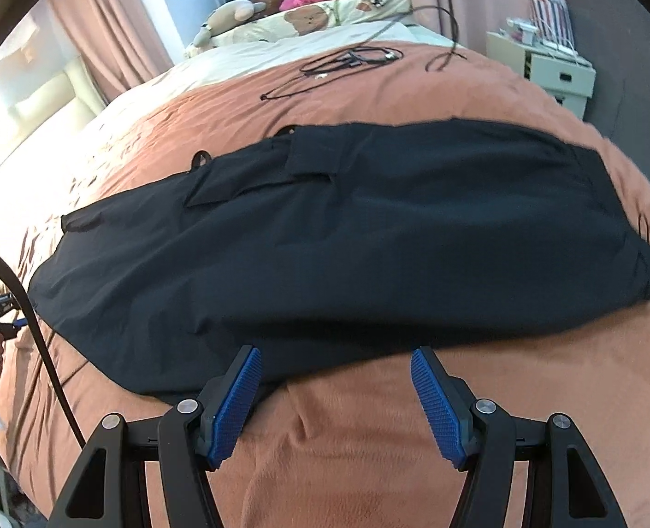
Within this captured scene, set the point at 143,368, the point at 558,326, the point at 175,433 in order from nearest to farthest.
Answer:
the point at 175,433, the point at 558,326, the point at 143,368

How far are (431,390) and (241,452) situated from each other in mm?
158

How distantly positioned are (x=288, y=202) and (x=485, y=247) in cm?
16.7

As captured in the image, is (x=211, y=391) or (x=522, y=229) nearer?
(x=211, y=391)

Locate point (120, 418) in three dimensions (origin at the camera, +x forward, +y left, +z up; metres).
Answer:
(0.063, 0.063, -0.046)

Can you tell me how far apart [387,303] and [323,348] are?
0.053 m

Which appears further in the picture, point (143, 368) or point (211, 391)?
point (143, 368)

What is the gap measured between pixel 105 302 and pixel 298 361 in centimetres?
22.4

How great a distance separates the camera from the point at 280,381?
0.192 meters

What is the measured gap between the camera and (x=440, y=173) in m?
0.223

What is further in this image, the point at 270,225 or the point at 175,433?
the point at 270,225

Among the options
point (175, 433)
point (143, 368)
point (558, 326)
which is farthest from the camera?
point (143, 368)

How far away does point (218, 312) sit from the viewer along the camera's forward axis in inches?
8.12

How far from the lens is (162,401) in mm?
196

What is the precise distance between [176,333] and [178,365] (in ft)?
0.091

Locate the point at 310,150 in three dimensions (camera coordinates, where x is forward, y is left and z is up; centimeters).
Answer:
(27.8, 1.5, 11.4)

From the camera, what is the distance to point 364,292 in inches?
7.36

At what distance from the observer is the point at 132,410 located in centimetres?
19.7

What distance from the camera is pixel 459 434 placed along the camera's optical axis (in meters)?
0.062

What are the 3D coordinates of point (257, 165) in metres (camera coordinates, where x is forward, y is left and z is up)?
(0.292, 0.071, 0.105)

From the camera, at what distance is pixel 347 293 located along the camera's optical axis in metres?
0.189

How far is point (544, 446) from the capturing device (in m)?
0.052

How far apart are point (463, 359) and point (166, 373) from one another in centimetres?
22.3
